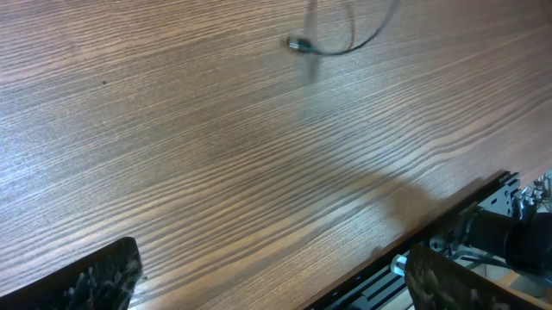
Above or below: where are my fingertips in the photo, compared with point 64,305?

Above

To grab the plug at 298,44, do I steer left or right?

Right

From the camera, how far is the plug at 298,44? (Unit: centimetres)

About 32.5 centimeters

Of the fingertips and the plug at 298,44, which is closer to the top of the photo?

The plug at 298,44

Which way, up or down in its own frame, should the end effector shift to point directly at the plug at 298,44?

Up

